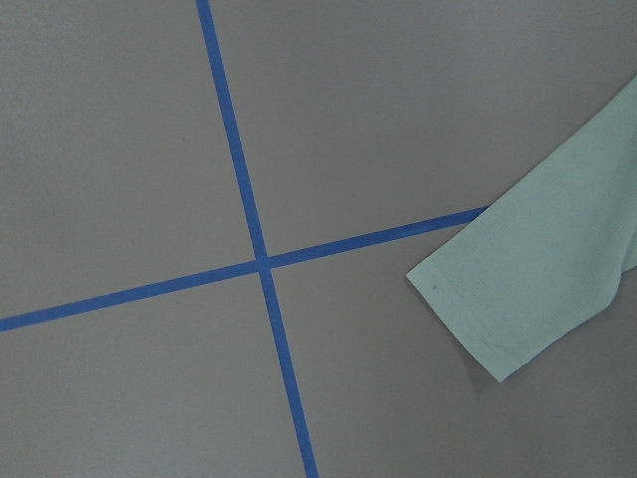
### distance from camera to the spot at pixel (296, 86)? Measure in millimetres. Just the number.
377

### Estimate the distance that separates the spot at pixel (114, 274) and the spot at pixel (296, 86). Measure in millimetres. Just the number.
212

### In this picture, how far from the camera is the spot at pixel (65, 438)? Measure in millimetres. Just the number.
380

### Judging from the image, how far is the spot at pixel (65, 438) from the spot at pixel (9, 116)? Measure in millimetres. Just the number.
266

